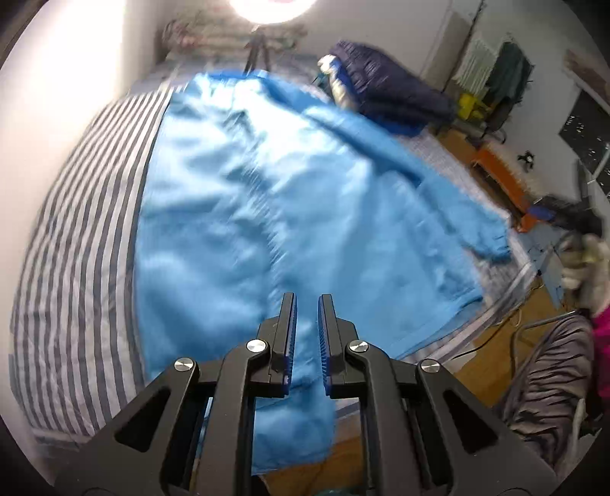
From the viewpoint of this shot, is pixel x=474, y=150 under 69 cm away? Nope
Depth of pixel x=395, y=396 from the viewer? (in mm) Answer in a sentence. From the lens, pixel x=395, y=396 is about 52 mm away.
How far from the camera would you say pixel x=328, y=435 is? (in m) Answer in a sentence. Seen from the camera, pixel x=328, y=435 lies at a depth of 0.142 m.
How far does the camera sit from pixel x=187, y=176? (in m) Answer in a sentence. From the lens, pixel x=187, y=176 is about 0.267 m away.
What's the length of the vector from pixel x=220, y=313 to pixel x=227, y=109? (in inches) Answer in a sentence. Taking depth into account, pixel x=220, y=313 and pixel x=227, y=109 are 15.5 in apart.
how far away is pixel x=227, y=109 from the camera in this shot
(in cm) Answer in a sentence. The estimated depth of pixel x=227, y=109 from the camera is 39.3 cm.
